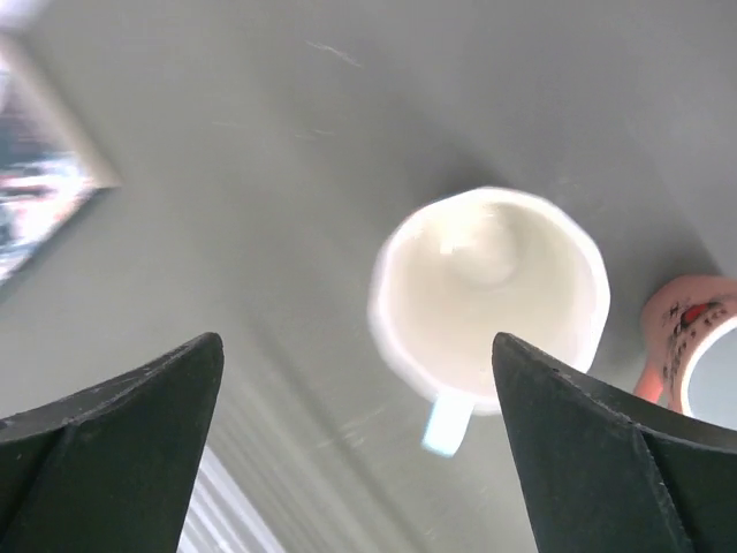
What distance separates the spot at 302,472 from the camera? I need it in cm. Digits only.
33.6
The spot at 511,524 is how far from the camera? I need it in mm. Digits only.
306
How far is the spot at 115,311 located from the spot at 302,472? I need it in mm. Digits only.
187
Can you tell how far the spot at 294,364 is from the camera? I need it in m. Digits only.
0.316
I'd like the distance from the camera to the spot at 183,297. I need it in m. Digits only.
0.324
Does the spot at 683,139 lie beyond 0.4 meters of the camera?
no
